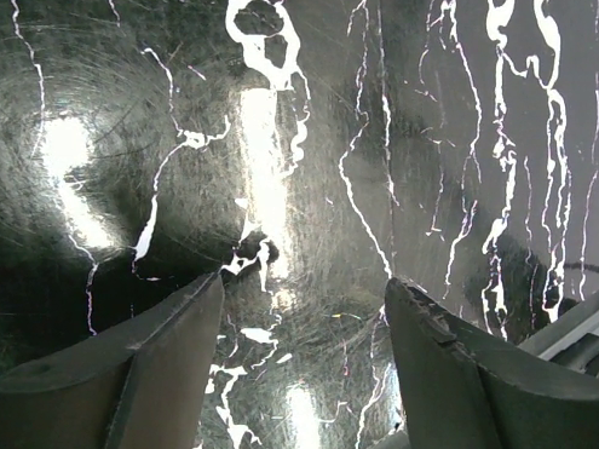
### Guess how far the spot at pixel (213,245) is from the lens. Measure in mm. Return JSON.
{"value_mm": 151}

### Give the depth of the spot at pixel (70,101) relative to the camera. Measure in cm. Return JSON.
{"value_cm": 12.2}

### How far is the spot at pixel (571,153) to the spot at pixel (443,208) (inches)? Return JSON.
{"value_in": 4.6}

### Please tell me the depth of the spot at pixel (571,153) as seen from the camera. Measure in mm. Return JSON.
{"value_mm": 275}

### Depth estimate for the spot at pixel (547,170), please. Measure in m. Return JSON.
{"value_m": 0.261}

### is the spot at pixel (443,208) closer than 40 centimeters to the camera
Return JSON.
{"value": true}

